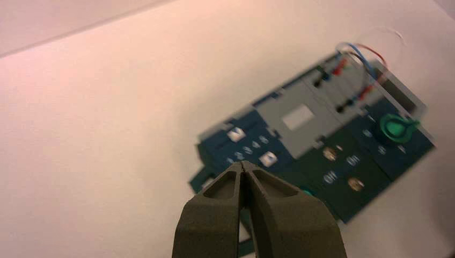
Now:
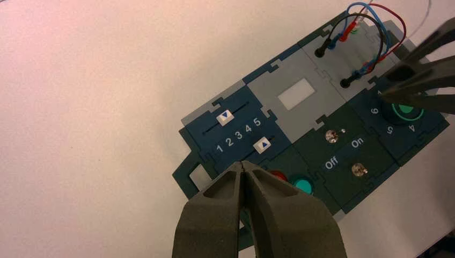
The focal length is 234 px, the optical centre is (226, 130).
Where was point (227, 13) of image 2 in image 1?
[237, 51]
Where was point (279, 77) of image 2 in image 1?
[282, 102]
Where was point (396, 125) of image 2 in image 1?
[387, 146]
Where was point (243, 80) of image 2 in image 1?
[251, 104]
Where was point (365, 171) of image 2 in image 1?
[362, 184]
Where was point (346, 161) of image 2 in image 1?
[344, 176]
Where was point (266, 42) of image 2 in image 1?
[270, 76]
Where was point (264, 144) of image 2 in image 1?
[269, 157]
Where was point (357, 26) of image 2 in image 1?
[347, 62]
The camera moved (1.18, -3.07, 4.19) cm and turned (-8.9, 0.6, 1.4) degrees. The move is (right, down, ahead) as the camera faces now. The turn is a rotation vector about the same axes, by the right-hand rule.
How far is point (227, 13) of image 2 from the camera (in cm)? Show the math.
In image 1: (237, 51)
Lens distortion: small
Without the rotation = (237, 51) rotated by (8.9, -0.6, -1.4) degrees = (233, 8)
Parallax in x = 233 - 227 = 6 px, too small to triangulate
Estimated depth ≈ 43.4 cm
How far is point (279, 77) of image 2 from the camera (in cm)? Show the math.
In image 1: (282, 102)
Lens distortion: small
Without the rotation = (282, 102) rotated by (8.9, -0.6, -1.4) degrees = (280, 63)
Parallax in y = 63 - 77 = -14 px
Pixels from centre = 63 - 130 = -67 px
Depth = (focal length * move down - pixels from centre * move ahead) / parallax = (234 * (-3.07) - (-67) * 4.19) / (-14) = (-718.38 - (-280.73)) / (-14) = -437.65 / (-14) = 31.3 cm
